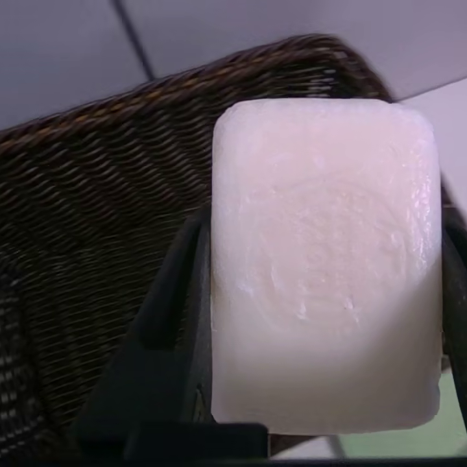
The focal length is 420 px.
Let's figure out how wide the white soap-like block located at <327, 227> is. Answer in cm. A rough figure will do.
6 cm
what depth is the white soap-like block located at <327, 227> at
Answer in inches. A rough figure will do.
4 in
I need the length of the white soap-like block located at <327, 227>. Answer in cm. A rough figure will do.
9 cm
